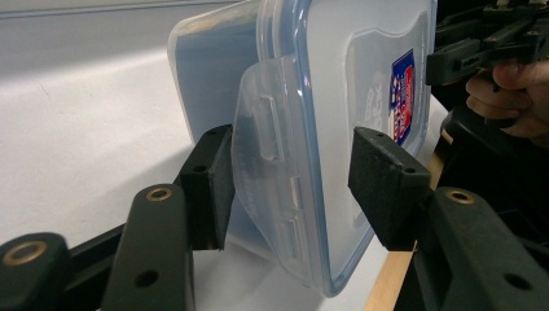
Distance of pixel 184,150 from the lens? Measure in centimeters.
17.3 centimeters
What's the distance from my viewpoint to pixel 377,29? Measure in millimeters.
159 millimeters
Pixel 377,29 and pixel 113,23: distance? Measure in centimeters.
18.0 centimeters
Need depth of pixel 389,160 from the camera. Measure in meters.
0.087 meters
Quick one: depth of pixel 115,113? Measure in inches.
6.4 inches
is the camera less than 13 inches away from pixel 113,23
yes
